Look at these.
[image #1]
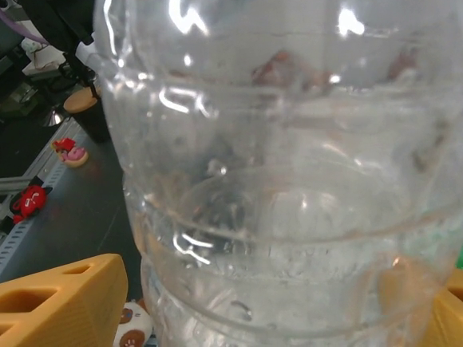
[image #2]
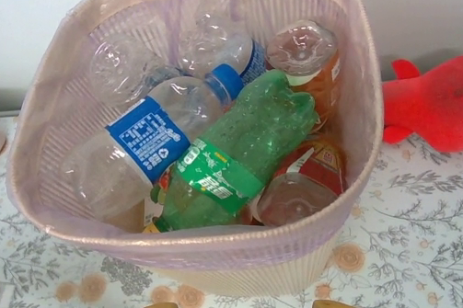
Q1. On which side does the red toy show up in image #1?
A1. left

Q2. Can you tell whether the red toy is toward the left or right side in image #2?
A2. right

